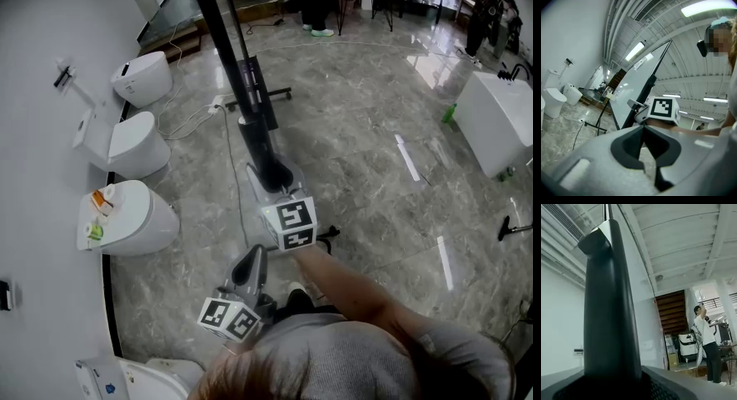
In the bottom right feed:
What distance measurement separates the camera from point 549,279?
4.699 feet

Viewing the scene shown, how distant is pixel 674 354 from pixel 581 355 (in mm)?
2756

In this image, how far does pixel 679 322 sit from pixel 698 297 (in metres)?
1.248

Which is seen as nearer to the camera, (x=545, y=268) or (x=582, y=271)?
(x=545, y=268)

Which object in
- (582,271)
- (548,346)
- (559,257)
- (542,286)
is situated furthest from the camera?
(582,271)

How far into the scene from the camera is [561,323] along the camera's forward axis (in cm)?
144.0

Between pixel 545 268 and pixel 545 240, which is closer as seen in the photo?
pixel 545 240

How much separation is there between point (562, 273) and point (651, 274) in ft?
6.302

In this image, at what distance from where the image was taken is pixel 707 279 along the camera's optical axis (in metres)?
3.076

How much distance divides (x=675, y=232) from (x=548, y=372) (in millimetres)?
3077

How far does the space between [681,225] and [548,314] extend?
2.673m

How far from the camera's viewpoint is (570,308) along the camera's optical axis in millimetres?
1736

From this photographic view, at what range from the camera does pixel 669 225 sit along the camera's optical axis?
1686mm

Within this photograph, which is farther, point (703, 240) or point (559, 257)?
point (703, 240)

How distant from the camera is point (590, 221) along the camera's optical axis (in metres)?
1.316

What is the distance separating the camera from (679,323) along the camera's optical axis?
13.949ft

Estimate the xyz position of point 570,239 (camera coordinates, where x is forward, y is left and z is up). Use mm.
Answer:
(1308, 998, 1003)

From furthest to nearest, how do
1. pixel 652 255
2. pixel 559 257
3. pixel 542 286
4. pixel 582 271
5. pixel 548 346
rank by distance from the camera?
pixel 652 255 → pixel 582 271 → pixel 559 257 → pixel 542 286 → pixel 548 346

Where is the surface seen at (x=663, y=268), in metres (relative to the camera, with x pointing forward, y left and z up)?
(2.712, -0.635, 0.840)

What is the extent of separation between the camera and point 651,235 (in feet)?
5.956

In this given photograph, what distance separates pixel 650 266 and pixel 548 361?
2569 mm

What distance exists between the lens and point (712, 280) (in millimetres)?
3024

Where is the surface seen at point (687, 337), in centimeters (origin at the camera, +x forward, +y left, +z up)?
(343.8, -169.0, -117.5)
